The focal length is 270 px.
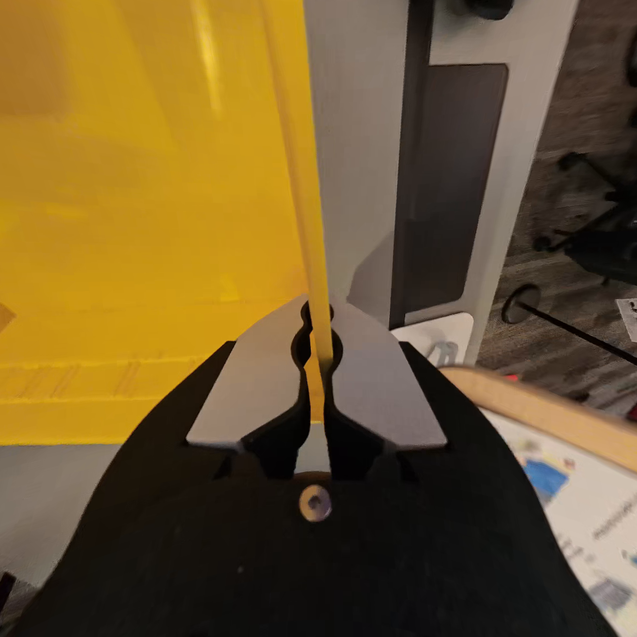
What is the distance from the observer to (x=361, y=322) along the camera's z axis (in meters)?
0.105

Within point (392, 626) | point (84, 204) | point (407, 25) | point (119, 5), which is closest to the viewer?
point (392, 626)

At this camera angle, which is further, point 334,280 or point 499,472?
point 334,280

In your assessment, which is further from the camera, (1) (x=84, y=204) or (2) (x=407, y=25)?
(2) (x=407, y=25)

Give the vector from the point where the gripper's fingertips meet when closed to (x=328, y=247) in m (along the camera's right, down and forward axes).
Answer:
(0.012, -0.066, 0.145)

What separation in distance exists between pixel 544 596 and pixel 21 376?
29.2cm

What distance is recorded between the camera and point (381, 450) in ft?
0.209

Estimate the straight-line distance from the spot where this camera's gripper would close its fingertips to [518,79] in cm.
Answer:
32.9

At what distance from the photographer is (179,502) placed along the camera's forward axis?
49mm

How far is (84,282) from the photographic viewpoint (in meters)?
0.208

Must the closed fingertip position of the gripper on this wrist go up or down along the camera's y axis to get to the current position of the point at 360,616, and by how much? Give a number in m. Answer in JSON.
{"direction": "down", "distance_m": 0.052}

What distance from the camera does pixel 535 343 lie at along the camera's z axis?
177.1 centimetres

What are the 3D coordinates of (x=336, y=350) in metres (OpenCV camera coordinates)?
(0.006, 0.011, 0.094)

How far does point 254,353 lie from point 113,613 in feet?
0.197

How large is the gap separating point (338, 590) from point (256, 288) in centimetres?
19.2

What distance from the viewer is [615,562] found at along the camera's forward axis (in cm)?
20.6

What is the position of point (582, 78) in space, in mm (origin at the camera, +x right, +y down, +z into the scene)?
(1000, -909, 1014)

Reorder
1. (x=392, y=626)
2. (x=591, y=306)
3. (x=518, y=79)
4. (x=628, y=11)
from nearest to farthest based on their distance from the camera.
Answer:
(x=392, y=626)
(x=518, y=79)
(x=628, y=11)
(x=591, y=306)

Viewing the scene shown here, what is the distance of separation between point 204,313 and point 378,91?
24.5 centimetres

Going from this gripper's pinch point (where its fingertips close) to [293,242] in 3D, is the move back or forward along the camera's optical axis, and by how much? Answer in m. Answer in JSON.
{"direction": "forward", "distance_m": 0.045}

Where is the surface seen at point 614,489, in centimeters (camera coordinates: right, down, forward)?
(20.4, 11.8, 18.4)

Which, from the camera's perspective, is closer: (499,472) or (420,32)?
(499,472)

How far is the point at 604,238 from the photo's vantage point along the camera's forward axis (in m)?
0.988

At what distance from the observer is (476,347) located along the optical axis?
0.455m

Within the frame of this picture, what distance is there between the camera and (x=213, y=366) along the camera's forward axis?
0.084m

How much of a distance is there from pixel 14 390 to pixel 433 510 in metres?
0.270

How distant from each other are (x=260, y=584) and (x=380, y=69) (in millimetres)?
321
